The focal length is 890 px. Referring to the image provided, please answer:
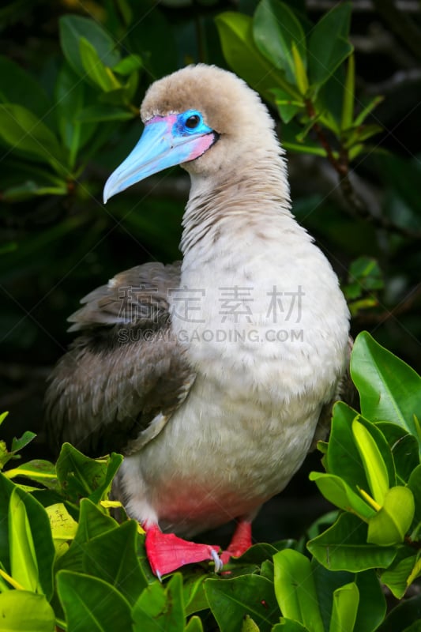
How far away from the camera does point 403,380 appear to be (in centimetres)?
270

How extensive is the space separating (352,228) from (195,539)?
2.08 meters

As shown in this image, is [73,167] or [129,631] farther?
[73,167]

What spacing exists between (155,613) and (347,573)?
667 millimetres

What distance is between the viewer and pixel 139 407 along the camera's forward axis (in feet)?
11.7

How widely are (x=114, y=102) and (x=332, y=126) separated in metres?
1.04

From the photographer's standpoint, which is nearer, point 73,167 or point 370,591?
point 370,591

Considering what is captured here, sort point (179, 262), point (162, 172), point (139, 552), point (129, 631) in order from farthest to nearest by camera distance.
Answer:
1. point (162, 172)
2. point (179, 262)
3. point (139, 552)
4. point (129, 631)

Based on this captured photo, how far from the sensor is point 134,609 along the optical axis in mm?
2178

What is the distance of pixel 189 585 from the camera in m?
3.15

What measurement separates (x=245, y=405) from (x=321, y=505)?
2541 millimetres

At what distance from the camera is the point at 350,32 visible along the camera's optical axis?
5.99m

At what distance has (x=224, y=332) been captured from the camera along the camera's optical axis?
327 centimetres

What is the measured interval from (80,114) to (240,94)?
32.9 inches

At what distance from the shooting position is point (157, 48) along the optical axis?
4.64m

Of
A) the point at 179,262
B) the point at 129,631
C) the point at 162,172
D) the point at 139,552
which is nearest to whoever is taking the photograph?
the point at 129,631

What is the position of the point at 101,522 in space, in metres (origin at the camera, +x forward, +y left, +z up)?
(2.47, 0.30, -0.57)

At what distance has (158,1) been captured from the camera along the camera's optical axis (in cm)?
505

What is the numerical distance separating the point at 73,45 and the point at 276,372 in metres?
2.12

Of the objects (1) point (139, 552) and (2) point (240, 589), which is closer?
(2) point (240, 589)

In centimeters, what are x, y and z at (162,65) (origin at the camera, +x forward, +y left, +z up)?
(464, 25, 131)

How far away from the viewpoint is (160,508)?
12.4ft

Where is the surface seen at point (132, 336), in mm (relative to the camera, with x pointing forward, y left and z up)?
(3723, 327, -88)
